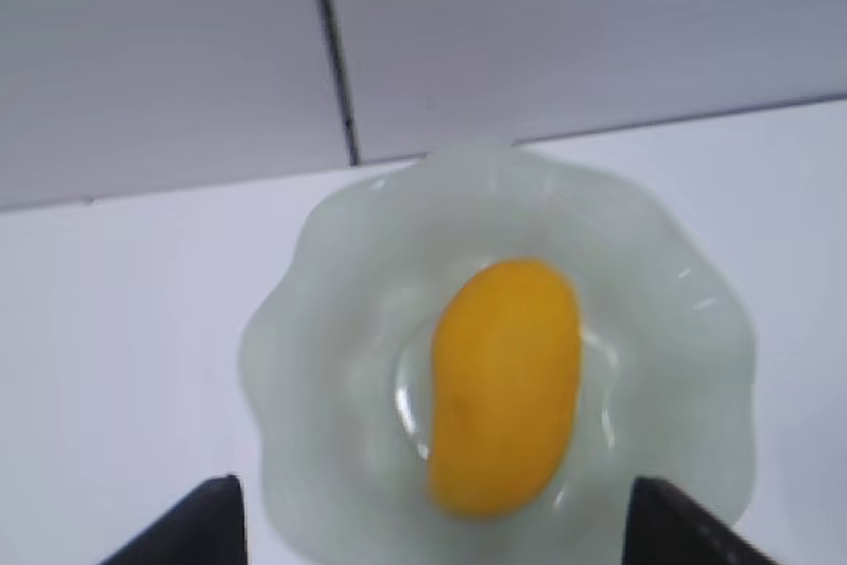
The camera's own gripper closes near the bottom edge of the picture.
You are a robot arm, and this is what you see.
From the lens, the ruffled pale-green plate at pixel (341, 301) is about 329 mm away.
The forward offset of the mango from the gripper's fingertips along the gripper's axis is 177 mm.
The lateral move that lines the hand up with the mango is 34 mm right.
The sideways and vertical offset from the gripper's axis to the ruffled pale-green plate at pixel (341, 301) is 37 mm left and 29 mm down.
